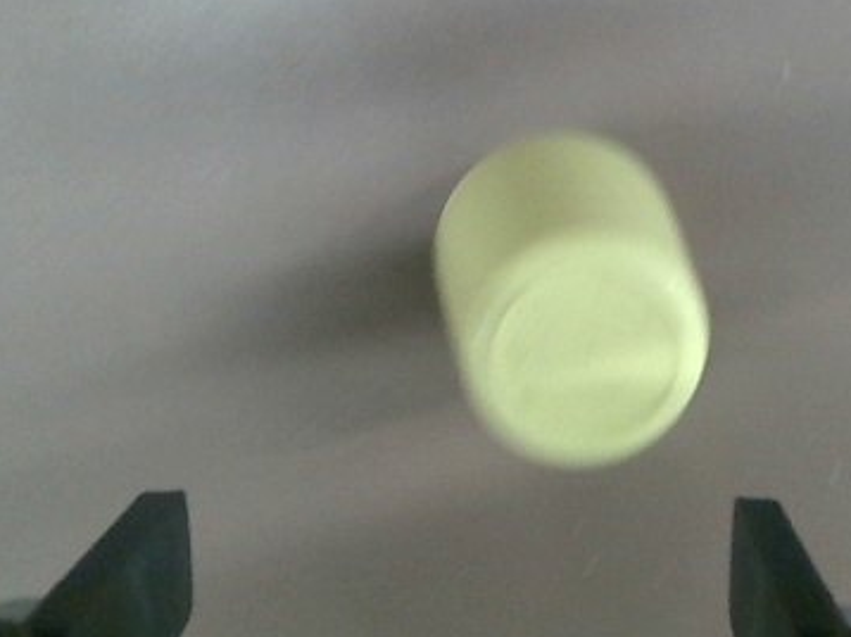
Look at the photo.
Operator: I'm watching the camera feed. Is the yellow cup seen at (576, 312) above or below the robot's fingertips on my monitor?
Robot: Above.
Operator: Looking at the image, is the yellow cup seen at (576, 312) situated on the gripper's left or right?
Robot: Right.
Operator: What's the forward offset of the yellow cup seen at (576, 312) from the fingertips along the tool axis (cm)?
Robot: 4.6 centimetres.
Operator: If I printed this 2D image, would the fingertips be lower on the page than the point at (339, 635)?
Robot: No.
